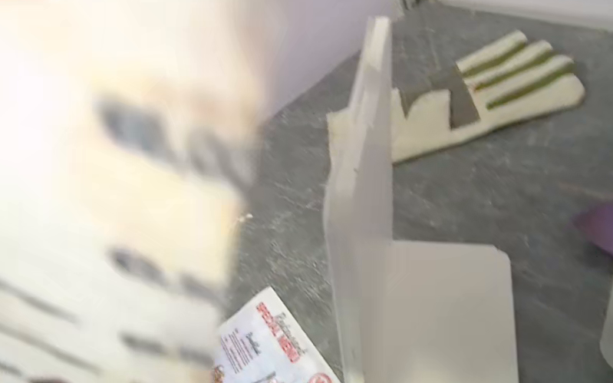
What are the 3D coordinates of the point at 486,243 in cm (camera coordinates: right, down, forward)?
(14.5, 4.1, 44.8)

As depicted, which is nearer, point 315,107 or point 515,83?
point 515,83

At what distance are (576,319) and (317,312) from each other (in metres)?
0.195

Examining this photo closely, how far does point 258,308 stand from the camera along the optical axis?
0.490 meters

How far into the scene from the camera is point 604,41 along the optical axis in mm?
574

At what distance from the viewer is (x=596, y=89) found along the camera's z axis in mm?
528

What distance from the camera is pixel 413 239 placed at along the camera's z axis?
48.2 cm

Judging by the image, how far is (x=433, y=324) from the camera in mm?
406

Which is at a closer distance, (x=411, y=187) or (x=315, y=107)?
(x=411, y=187)

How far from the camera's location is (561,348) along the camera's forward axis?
1.195 feet

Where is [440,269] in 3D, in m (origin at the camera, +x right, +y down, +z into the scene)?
(0.107, 0.060, 0.440)

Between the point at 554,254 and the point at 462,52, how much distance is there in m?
0.319

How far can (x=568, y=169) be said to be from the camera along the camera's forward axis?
18.55 inches

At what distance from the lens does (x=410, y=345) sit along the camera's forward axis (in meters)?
0.400

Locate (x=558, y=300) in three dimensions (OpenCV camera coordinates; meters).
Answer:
(0.175, 0.072, 0.390)

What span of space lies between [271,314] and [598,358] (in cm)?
25.3

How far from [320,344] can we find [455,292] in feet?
0.376

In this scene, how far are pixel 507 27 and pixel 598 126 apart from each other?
213mm

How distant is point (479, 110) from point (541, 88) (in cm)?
5.9

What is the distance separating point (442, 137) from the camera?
1.819 ft
